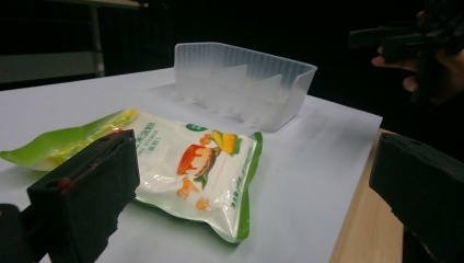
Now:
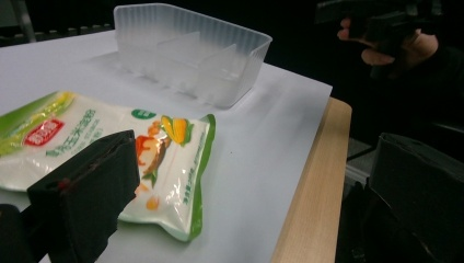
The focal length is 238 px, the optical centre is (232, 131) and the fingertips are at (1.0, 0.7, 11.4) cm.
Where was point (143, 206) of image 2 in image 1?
[193, 206]
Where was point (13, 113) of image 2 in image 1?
[91, 123]
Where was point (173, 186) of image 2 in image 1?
[222, 191]
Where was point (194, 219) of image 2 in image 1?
[241, 224]
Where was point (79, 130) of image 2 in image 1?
[140, 139]
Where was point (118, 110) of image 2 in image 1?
[174, 123]
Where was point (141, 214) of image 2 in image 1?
[191, 213]
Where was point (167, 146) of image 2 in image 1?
[218, 154]
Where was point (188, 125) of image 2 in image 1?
[237, 139]
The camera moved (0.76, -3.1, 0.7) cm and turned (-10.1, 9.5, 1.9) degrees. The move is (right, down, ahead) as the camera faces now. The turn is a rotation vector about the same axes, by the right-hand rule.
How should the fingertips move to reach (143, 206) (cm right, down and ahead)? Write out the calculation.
Match in image 1: (193, 206)
Lens distortion: small
Without the rotation = (193, 206) rotated by (10.1, -9.5, -1.9) degrees = (155, 166)
Parallax in y = 166 - 206 = -40 px
Pixels from centre = 166 - 131 = 35 px
Depth = (focal length * move down - pixels from centre * move ahead) / parallax = (238 * (-3.1) - 35 * 0.7) / (-40) = (-737.8 - 24.5) / (-40) = -762.3 / (-40) = 19.1 cm
Right of the camera = (x - centre x) * depth / focal length = (143 - 232) * 19.1 / 238 = -7.1 cm
Down from the camera = (y - centre y) * depth / focal length = (206 - 131) * 19.1 / 238 = 6.0 cm
Offset = (right, down, depth) - fingertips = (-7.1, 6.0, 19.1) - (1.0, 0.7, 11.4) = (-8.1, 5.3, 7.7) cm
Between the fingers? no
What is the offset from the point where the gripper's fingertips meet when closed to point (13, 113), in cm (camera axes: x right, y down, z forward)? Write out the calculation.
Match in image 1: (91, 123)
Lens distortion: small
Without the rotation = (91, 123) rotated by (10.1, -9.5, -1.9) degrees = (26, 83)
Parallax in y = 83 - 113 = -30 px
Pixels from centre = 83 - 131 = -48 px
Depth = (focal length * move down - pixels from centre * move ahead) / parallax = (238 * (-3.1) - (-48) * 0.7) / (-30) = (-737.8 - (-33.6)) / (-30) = -704.2 / (-30) = 23.5 cm
Right of the camera ~ -21.8 cm
Down from the camera ~ -1.8 cm
Offset = (right, down, depth) - fingertips = (-21.8, -1.8, 23.5) - (1.0, 0.7, 11.4) = (-22.8, -2.5, 12.1) cm
Between the fingers? no
